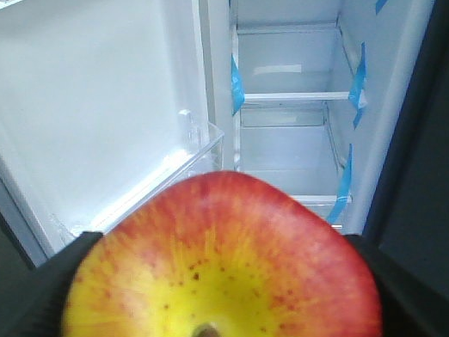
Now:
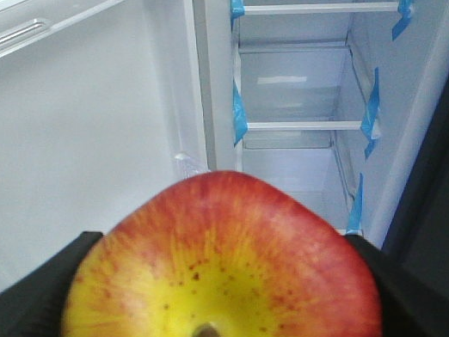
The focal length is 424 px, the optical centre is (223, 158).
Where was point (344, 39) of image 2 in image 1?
[335, 21]
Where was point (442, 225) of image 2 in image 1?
[422, 182]
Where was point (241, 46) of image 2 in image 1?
[238, 28]
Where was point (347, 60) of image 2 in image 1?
[337, 41]
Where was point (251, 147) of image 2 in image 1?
[249, 125]
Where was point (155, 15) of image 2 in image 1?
out of view
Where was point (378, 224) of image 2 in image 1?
[365, 189]
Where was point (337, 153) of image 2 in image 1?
[329, 129]
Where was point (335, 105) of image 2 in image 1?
[327, 84]
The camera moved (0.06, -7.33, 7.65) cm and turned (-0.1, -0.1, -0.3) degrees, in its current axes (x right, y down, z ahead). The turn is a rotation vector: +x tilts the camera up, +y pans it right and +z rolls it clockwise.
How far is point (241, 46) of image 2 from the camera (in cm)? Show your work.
In image 1: (238, 28)
Lens distortion: small
Without the rotation = (238, 28) rotated by (0.1, 0.1, 0.3) degrees = (239, 27)
Shift in y = 27 - 46 = -19 px
Pixels from centre = 27 - 158 = -131 px
Depth = (focal length * move down - pixels from centre * move ahead) / shift = (424 * (-7.33) - (-131) * 7.65) / (-19) = (-3107.92 - (-1002.15)) / (-19) = -2105.77 / (-19) = 110.8 cm
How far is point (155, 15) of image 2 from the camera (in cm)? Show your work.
In image 1: out of view, so can't triangulate
Depth: about 46.4 cm
